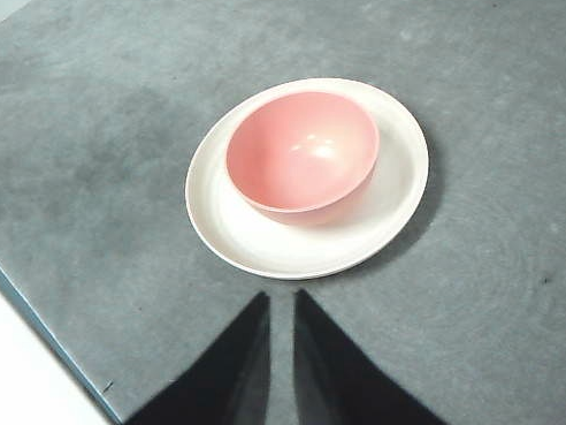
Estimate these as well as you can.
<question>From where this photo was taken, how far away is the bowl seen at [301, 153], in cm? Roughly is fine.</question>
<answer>About 44 centimeters.</answer>
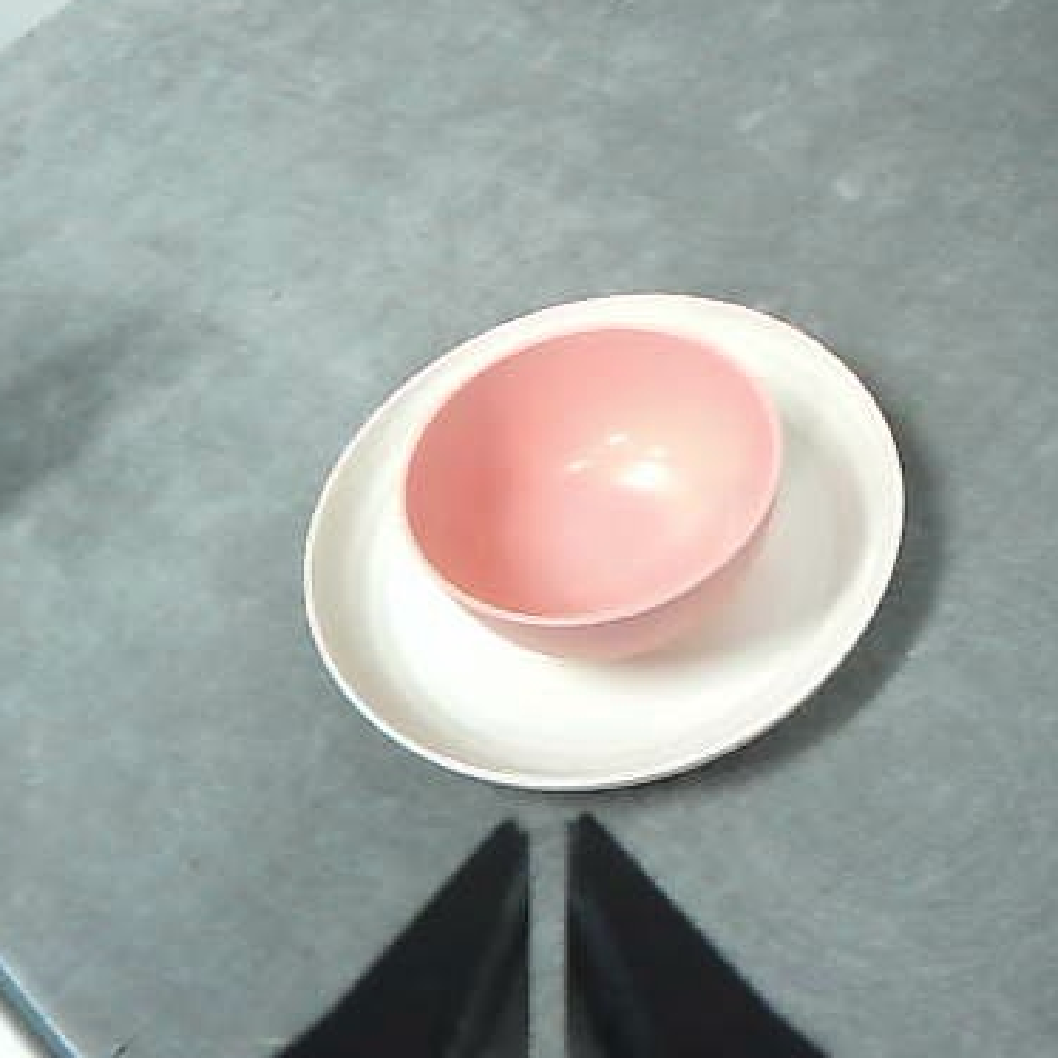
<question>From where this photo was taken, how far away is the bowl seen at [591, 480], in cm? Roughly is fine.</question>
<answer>About 44 centimeters.</answer>
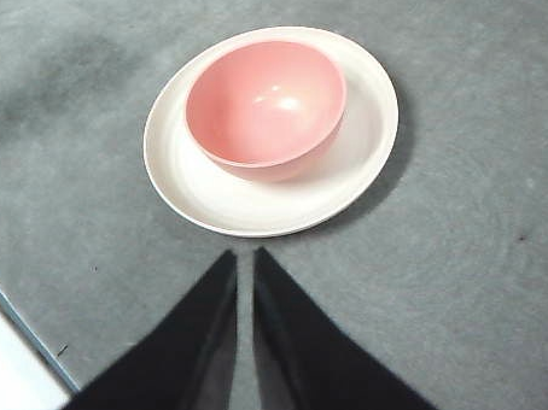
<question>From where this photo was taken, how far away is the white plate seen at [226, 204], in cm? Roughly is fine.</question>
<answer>About 41 centimeters.</answer>
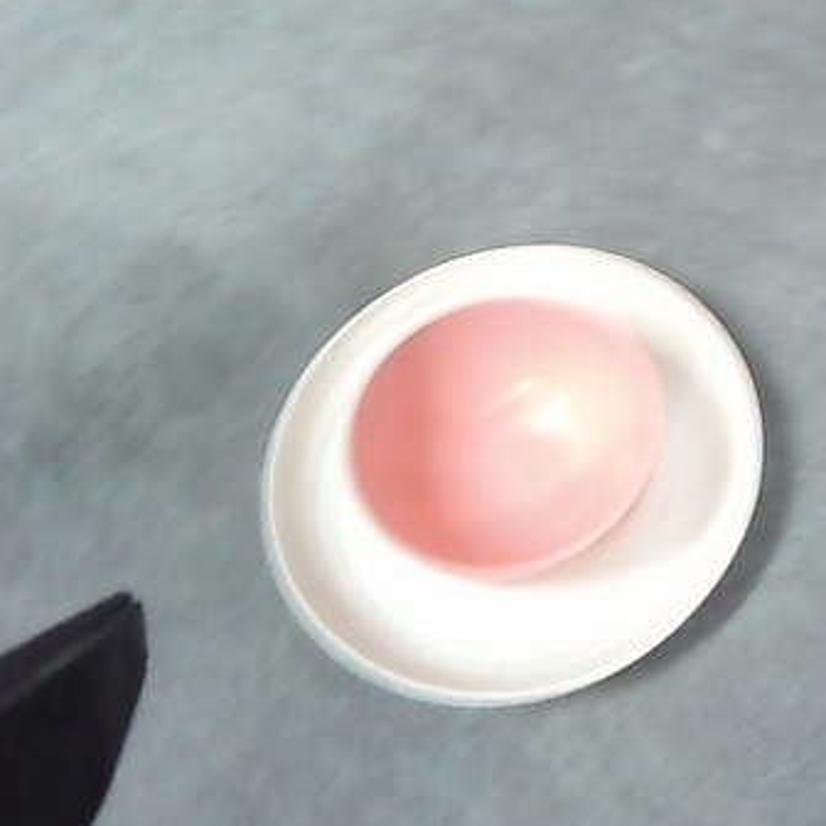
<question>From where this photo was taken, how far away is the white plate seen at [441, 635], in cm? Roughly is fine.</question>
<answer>About 42 centimeters.</answer>
